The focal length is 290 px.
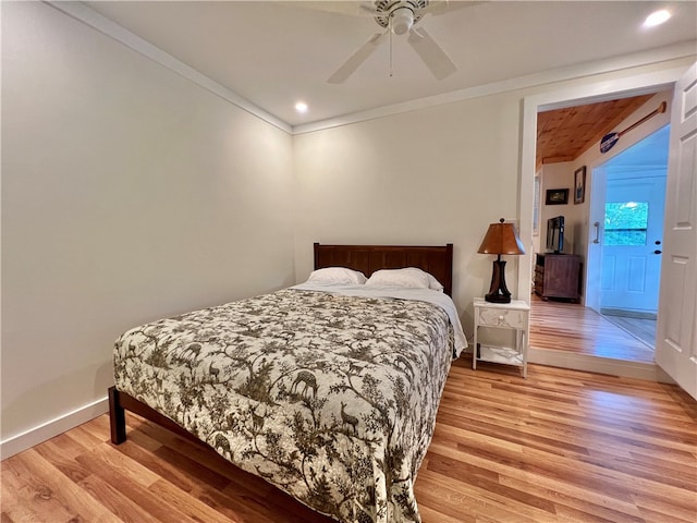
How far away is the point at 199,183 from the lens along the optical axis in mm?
2623

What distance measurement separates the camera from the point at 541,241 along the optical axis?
574 cm

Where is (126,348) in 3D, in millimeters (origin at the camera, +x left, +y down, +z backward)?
(1237, 483, -1618)

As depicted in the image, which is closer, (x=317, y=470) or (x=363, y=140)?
(x=317, y=470)

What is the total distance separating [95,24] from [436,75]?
7.43ft

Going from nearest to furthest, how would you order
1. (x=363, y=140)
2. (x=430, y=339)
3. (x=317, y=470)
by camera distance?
1. (x=317, y=470)
2. (x=430, y=339)
3. (x=363, y=140)

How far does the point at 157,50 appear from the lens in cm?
225

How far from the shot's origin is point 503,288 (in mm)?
2662

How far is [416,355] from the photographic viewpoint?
54.0 inches

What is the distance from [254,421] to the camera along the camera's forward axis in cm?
117

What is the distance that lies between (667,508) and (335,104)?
146 inches

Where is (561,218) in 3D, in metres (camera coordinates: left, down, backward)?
(-3.69, -0.75, -5.02)

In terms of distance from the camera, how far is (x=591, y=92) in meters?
2.43

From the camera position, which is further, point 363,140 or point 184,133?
point 363,140

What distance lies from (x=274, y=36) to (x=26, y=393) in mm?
2784

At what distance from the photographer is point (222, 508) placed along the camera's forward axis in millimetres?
1303

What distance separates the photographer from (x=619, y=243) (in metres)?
4.37

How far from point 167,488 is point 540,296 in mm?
5831

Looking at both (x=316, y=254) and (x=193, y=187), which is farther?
(x=316, y=254)

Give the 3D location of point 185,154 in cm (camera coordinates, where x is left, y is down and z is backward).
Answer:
(140, -92, -249)

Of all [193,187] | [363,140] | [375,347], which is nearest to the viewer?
[375,347]

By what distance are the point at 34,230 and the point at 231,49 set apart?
183cm

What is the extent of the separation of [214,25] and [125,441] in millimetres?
2754
